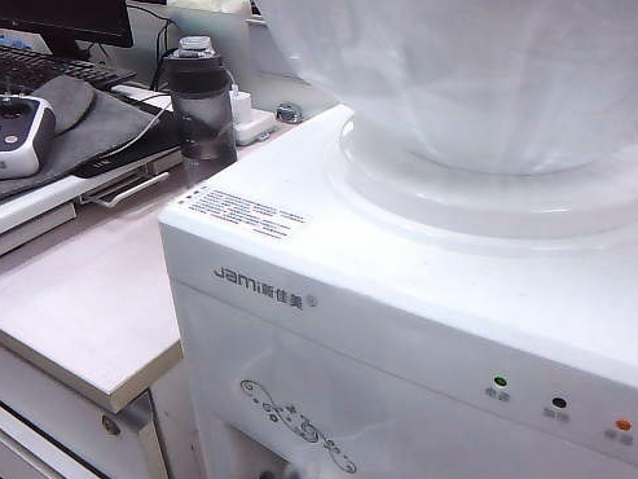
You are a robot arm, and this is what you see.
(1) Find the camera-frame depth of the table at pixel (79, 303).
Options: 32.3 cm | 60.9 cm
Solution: 60.9 cm
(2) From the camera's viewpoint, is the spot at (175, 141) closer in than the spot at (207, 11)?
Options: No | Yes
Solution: Yes
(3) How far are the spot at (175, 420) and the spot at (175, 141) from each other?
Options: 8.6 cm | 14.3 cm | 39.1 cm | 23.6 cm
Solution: 39.1 cm
